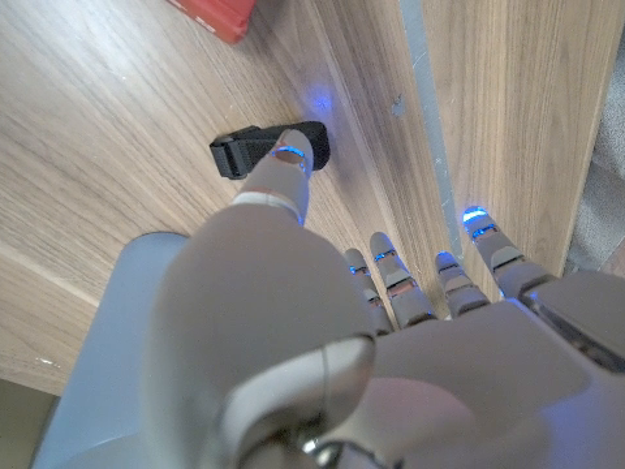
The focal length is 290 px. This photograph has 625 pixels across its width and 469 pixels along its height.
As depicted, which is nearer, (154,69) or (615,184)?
(154,69)

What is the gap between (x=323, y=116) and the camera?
260 mm

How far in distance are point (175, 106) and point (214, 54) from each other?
0.044m

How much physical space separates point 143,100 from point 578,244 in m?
0.708

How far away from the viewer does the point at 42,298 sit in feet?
0.894

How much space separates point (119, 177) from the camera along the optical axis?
24.1cm

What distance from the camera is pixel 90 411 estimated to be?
5.66 inches

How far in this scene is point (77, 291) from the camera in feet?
0.909

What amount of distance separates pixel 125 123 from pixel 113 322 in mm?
125

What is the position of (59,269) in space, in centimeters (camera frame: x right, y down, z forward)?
(-20.2, 2.7, 26.4)

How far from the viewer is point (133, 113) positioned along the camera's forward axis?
0.734ft

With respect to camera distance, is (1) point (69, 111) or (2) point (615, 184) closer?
(1) point (69, 111)

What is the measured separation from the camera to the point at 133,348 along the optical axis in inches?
6.68

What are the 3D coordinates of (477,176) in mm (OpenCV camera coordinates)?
(213, -69, 350)

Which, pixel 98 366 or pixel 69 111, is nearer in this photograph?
pixel 98 366

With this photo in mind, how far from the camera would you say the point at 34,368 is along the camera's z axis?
12.00 inches

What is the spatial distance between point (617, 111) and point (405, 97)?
341 mm
